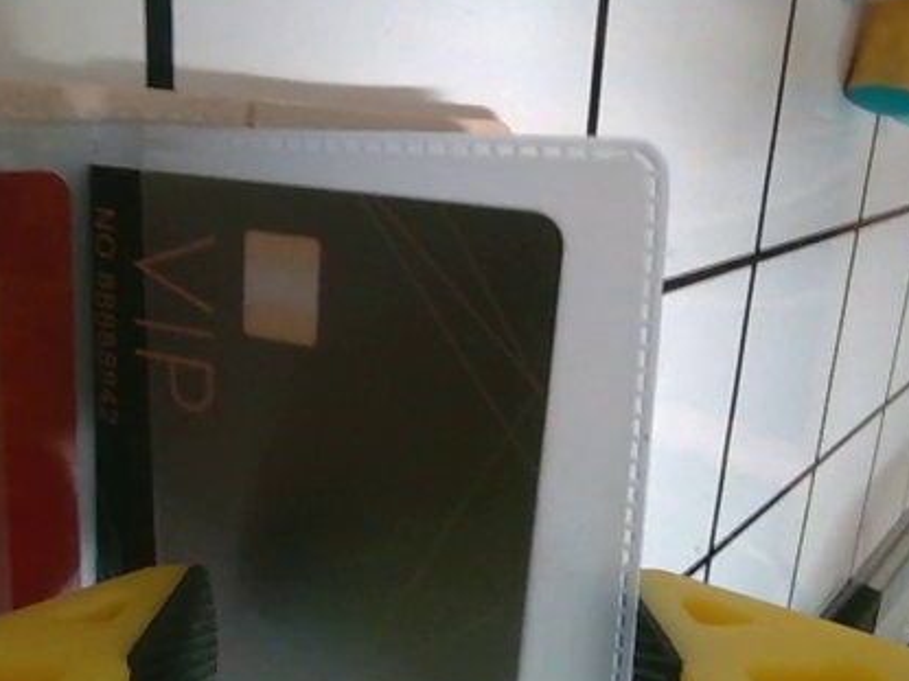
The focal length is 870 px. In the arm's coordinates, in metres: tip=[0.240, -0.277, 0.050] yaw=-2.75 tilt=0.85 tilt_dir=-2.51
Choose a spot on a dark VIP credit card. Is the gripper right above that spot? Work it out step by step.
Dark VIP credit card: at (358, 421)
Going straight down, the gripper lands at: (407, 607)
Error right in the picture ≈ -0.008 m
Error up in the picture ≈ 0.025 m
Picture right, in the arm's axes = (cos(yaw), sin(yaw)) = (cos(-2.75), sin(-2.75)) = (-0.924, -0.382)
Picture up, in the arm's axes = (-sin(yaw), cos(yaw)) = (0.382, -0.924)
Move = error right × picture right + error up × picture up = -0.008 × (-0.924, -0.382) + 0.025 × (0.382, -0.924) = (0.017, -0.020) m
New position = tip + move = (0.240, -0.277) + (0.017, -0.020) = (0.257, -0.297) m
Distance to move = √(0.017² + (-0.020)²) = 0.026 m
Lined up (within 0.02 m)? 0.026 ≥ 0.02, so no
